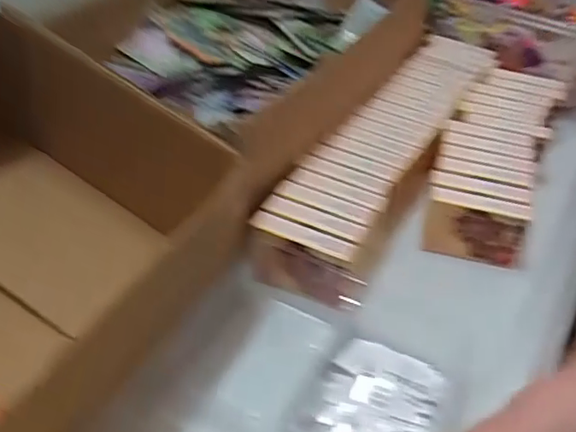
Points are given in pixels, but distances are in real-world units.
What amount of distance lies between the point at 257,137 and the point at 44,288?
0.969 feet

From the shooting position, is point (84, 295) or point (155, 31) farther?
point (155, 31)

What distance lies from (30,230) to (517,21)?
649 mm

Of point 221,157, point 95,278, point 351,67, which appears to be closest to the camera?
point 221,157

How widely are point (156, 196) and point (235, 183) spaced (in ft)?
0.294

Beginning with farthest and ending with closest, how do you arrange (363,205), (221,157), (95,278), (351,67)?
(351,67) > (95,278) > (363,205) > (221,157)

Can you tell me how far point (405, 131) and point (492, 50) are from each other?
237 millimetres

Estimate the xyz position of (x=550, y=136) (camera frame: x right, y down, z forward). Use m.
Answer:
(0.292, -0.089, 0.638)

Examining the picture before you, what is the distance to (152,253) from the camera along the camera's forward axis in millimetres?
557

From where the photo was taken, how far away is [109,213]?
56.3cm

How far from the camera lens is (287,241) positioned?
490 mm

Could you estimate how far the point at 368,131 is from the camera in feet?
1.986

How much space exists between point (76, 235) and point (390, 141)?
0.333m

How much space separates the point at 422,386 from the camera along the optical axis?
45.1cm

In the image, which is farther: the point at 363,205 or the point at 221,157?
the point at 363,205

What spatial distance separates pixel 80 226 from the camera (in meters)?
0.573

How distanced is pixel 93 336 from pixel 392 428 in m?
0.233

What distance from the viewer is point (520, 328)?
58.1 cm

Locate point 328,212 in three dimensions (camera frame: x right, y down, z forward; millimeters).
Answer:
(37, -3, 518)

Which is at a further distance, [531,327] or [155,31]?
[155,31]

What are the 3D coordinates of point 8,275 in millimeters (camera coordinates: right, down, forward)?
(-282, 60, 580)

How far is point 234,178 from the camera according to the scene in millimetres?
447

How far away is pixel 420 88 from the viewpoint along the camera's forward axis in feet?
2.210
